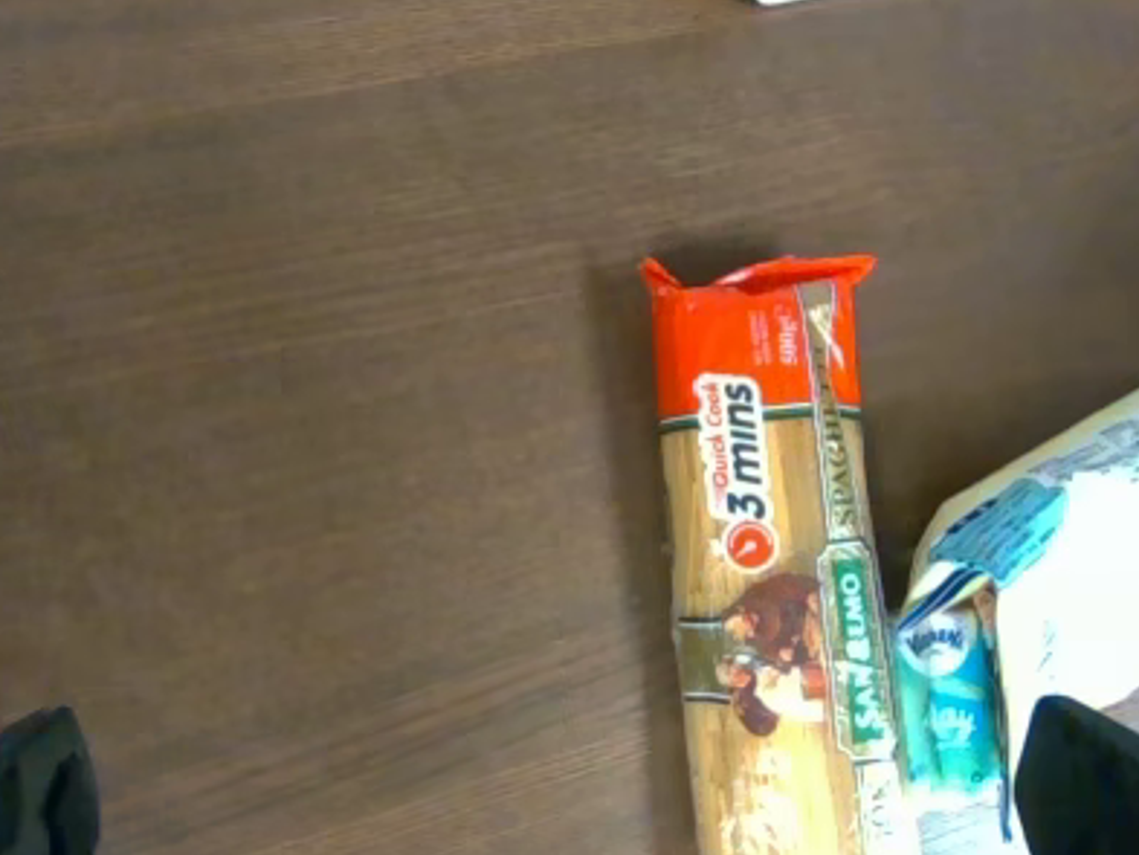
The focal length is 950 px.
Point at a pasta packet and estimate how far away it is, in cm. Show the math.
Location: (807, 827)
Endpoints: (676, 611), (878, 593)
Span in the image = √((878 − 676)² + (611 − 593)²) = 203 px
Actual span ≈ 7.8 cm
Depth = focal length × actual span / span in the image = 950 × 7.8 / 203 = 36.5 cm
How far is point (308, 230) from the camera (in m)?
0.382
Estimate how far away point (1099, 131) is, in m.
0.463
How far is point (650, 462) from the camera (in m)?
0.393
